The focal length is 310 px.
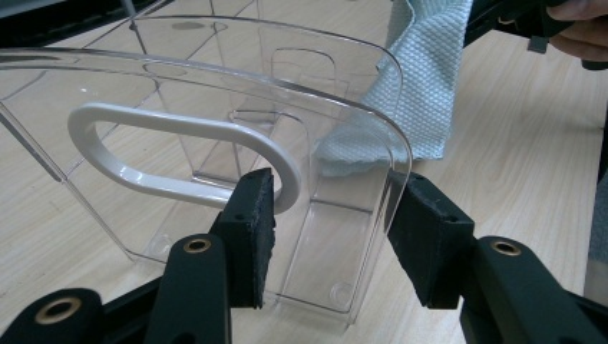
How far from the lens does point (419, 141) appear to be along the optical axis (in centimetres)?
22.9

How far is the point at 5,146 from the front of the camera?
0.907 feet

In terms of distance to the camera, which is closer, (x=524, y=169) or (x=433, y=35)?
(x=433, y=35)

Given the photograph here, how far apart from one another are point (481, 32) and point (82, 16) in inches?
98.23

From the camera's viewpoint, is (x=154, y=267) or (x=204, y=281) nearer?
(x=204, y=281)

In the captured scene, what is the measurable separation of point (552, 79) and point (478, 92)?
0.331 ft

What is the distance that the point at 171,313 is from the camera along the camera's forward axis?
5.0cm

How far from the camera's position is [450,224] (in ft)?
0.22

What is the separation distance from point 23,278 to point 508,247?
0.855 ft

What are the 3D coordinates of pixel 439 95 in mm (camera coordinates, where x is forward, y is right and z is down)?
(204, 89, -51)

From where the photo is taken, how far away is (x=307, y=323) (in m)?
0.18

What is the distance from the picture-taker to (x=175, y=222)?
221 millimetres

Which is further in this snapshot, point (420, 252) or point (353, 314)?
point (353, 314)

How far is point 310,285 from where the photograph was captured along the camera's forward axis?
19.2 cm

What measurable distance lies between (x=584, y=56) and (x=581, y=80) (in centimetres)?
18.2

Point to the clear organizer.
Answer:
(215, 144)

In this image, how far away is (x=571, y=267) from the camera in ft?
0.67

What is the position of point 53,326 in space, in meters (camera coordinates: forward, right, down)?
(0.050, -0.040, 0.025)
